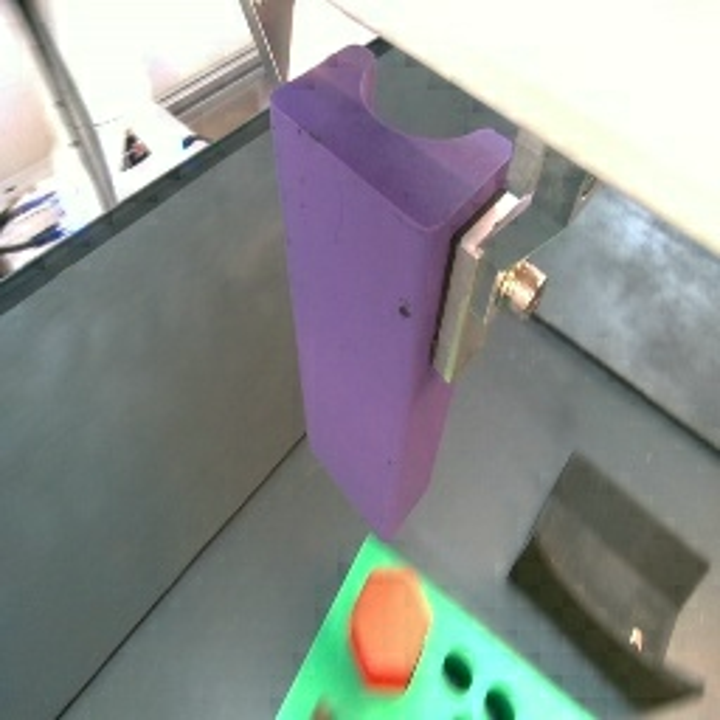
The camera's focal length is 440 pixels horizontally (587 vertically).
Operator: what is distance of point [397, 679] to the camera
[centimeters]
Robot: Approx. 26.8 cm
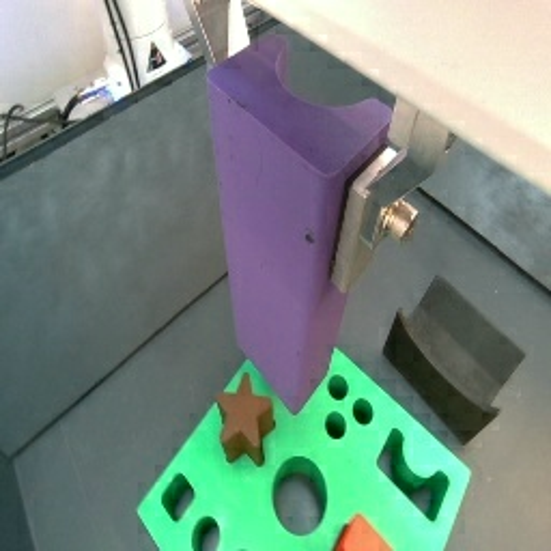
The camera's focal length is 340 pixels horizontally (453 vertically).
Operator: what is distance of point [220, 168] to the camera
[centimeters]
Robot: Approx. 15.5 cm
